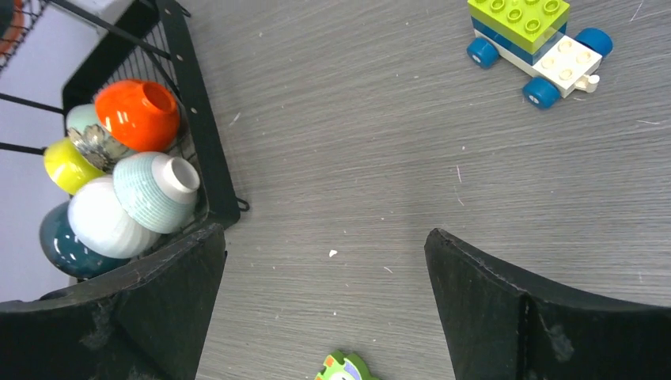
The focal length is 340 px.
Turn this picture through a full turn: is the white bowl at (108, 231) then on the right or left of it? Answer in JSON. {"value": "left"}
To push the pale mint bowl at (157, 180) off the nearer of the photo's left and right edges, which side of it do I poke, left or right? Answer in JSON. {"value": "right"}
